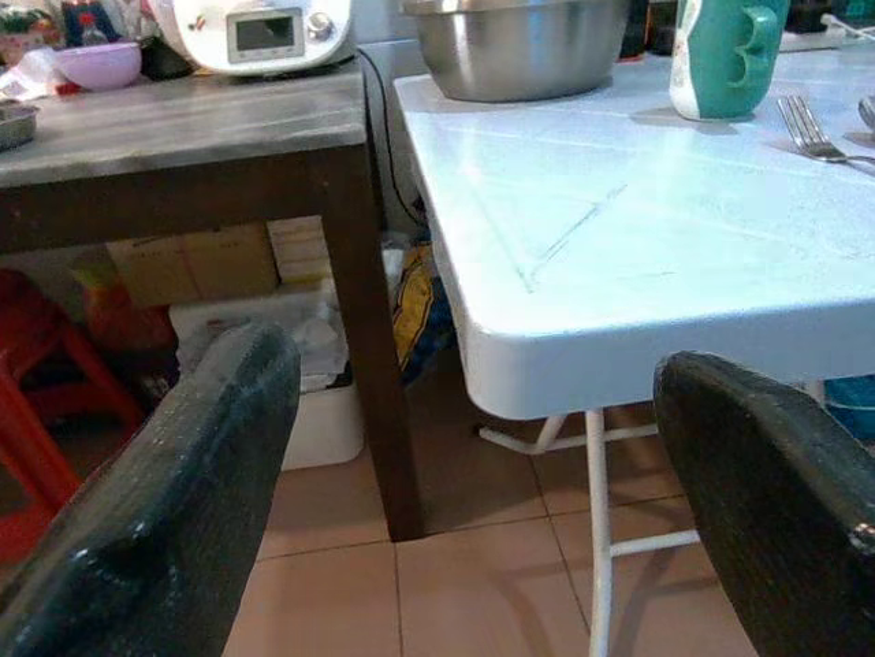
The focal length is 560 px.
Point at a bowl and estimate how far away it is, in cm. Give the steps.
Location: (490, 51)
Endpoints: (423, 51), (620, 51)
Apparent size = 620 - 423 = 197 px
Physical size ≈ 22.0 cm
Distance = focal length * physical size / apparent size = 560 * 22.0 / 197 = 62.5 cm
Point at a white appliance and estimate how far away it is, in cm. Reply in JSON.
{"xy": [250, 37], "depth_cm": 85.8}
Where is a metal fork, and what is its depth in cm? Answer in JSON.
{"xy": [803, 126], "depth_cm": 37.4}
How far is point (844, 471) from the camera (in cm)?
6.2
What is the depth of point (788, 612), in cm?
6.6
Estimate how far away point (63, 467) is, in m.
0.921
